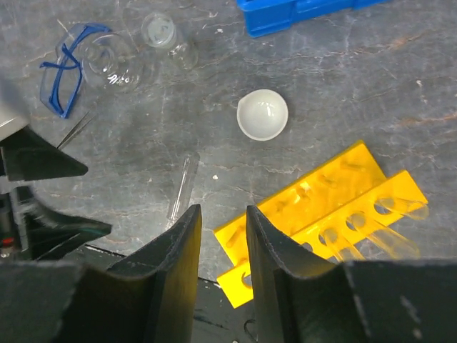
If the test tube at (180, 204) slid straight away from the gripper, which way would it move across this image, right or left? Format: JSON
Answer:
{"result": "left"}
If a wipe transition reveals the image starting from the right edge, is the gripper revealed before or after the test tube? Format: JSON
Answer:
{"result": "before"}
